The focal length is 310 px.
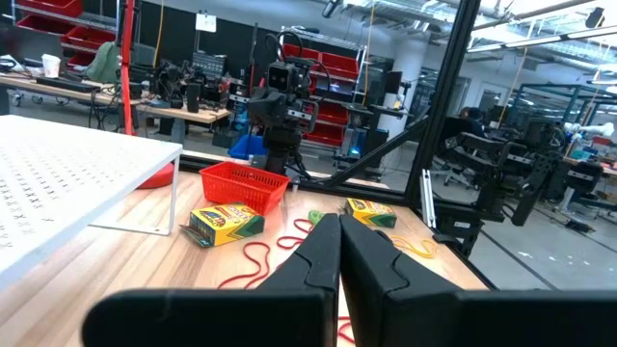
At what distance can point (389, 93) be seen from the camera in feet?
11.976

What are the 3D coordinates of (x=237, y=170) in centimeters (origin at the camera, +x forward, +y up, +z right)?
(68.1, 1.4, -16.0)

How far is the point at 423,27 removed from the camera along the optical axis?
4.053 m

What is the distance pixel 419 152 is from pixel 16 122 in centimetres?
75.2

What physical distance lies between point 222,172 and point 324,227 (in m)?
0.588

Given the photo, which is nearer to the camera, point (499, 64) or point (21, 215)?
point (21, 215)

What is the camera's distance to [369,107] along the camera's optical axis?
3501 millimetres

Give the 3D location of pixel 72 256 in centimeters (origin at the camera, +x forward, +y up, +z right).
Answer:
(37.6, -9.8, -29.0)

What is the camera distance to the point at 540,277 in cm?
247.8

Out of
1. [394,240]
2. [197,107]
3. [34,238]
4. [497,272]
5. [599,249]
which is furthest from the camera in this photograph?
[599,249]

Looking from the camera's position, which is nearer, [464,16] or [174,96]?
[464,16]

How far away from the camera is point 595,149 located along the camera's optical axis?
364.5 centimetres

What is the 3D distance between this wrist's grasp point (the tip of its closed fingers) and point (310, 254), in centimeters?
3.7

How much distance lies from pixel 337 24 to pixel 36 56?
3144 millimetres

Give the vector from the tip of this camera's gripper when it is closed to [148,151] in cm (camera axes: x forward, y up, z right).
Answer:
(27.3, 4.9, -20.9)

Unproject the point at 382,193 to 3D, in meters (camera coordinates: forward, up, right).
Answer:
(0.833, -0.045, 0.190)

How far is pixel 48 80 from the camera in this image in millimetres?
1798

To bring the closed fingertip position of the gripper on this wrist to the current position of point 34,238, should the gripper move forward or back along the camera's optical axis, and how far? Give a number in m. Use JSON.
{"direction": "forward", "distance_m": 0.072}

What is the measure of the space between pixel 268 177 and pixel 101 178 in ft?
1.331

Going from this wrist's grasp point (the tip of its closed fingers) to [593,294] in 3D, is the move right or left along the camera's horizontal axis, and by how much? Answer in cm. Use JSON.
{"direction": "right", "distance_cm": 2.2}

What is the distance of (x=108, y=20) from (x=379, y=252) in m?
3.949

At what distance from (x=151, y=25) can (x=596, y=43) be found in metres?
5.292

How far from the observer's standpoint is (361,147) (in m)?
3.687

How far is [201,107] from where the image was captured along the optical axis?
2092 mm

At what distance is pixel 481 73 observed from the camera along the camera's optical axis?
421.0 centimetres

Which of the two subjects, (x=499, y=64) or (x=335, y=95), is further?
(x=499, y=64)

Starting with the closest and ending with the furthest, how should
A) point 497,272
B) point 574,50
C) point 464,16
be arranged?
point 464,16
point 497,272
point 574,50
